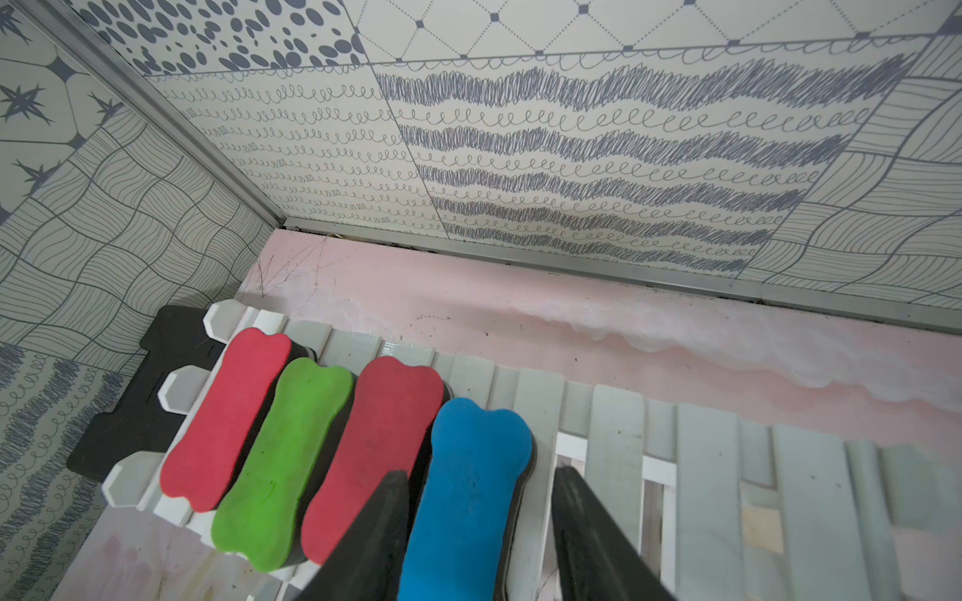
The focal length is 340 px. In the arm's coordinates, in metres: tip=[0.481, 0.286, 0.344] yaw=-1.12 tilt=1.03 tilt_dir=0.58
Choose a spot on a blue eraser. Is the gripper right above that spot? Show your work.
Blue eraser: at (482, 460)
Where the gripper would land: (491, 490)
Gap right in the picture ≈ -0.004 m
Gap up in the picture ≈ 0.008 m
Picture right, in the arm's axes = (cos(yaw), sin(yaw)) = (cos(-1.12), sin(-1.12)) = (0.436, -0.900)
Picture up, in the arm's axes = (-sin(yaw), cos(yaw)) = (0.900, 0.436)
Move = gap right × picture right + gap up × picture up = -0.004 × (0.436, -0.900) + 0.008 × (0.900, 0.436) = (0.005, 0.007) m
New position = tip + move = (0.481, 0.286) + (0.005, 0.007) = (0.486, 0.293) m
Distance to move = √(0.005² + 0.007²) = 0.009 m
Lined up (within 0.02 m)? 0.009 < 0.02, so yes
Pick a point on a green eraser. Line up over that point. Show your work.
Green eraser: at (255, 518)
Where the gripper would land: (491, 490)
Gap right in the picture ≈ -0.090 m
Gap up in the picture ≈ -0.009 m
Picture right, in the arm's axes = (cos(yaw), sin(yaw)) = (cos(-1.12), sin(-1.12)) = (0.436, -0.900)
Picture up, in the arm's axes = (-sin(yaw), cos(yaw)) = (0.900, 0.436)
Move = gap right × picture right + gap up × picture up = -0.090 × (0.436, -0.900) + (-0.009) × (0.900, 0.436) = (-0.047, 0.077) m
New position = tip + move = (0.481, 0.286) + (-0.047, 0.077) = (0.434, 0.363) m
Distance to move = √((-0.047)² + 0.077²) = 0.090 m
Lined up before moving (within 0.02 m)? 0.090 ≥ 0.02, so no
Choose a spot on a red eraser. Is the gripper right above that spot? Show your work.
Red eraser: at (202, 464)
Where the gripper would land: (491, 490)
Gap right in the picture ≈ -0.123 m
Gap up in the picture ≈ 0.008 m
Picture right, in the arm's axes = (cos(yaw), sin(yaw)) = (cos(-1.12), sin(-1.12)) = (0.436, -0.900)
Picture up, in the arm's axes = (-sin(yaw), cos(yaw)) = (0.900, 0.436)
Move = gap right × picture right + gap up × picture up = -0.123 × (0.436, -0.900) + 0.008 × (0.900, 0.436) = (-0.046, 0.114) m
New position = tip + move = (0.481, 0.286) + (-0.046, 0.114) = (0.435, 0.400) m
Distance to move = √((-0.046)² + 0.114²) = 0.123 m
Lined up (within 0.02 m)? 0.123 ≥ 0.02, so no
